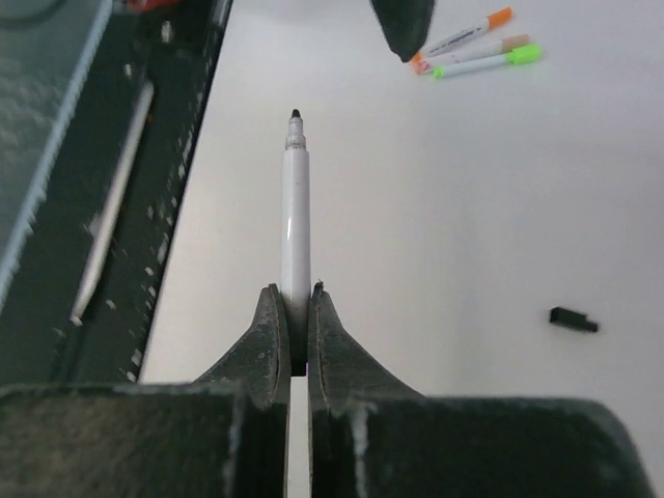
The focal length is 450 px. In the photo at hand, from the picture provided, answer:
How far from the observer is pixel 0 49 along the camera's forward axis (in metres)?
0.426

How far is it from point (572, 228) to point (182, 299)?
33.0 centimetres

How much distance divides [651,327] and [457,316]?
152 millimetres

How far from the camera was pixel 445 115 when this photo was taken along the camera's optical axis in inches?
16.76

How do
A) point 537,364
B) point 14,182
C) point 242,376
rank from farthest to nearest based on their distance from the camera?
point 14,182 > point 537,364 > point 242,376

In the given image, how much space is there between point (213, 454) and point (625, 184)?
468mm

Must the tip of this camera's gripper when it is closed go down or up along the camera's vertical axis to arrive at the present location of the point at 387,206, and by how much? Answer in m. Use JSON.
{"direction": "up", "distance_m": 0.053}

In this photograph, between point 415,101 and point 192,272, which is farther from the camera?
point 415,101

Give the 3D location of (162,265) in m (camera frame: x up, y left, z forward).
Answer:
(-0.013, 0.140, 0.360)

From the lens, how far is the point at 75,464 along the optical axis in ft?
0.098

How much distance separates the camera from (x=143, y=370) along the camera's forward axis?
1.081 feet

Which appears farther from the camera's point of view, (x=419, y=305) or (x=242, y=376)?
(x=419, y=305)

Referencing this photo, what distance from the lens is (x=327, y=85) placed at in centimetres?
43.3

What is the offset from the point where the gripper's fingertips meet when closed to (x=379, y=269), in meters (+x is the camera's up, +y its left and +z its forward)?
(0.000, -0.048, 0.219)

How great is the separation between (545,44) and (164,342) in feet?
1.517

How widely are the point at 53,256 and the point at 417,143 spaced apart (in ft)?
1.080

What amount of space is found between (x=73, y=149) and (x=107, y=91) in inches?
2.69

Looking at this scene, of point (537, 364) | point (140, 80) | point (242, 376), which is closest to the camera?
point (242, 376)

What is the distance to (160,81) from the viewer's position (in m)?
0.423

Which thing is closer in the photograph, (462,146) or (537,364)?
(537,364)

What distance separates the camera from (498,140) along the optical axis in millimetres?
419

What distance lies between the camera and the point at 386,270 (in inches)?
14.49

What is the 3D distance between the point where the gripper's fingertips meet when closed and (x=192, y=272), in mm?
234

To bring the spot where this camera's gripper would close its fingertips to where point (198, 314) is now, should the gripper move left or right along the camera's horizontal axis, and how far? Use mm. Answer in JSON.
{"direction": "left", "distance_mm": 95}

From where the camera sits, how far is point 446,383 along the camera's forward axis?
33.8cm

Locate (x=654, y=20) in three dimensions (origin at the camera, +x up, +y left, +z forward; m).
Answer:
(0.238, -0.334, 0.482)

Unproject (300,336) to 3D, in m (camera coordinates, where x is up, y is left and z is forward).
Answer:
(-0.020, 0.007, 0.103)
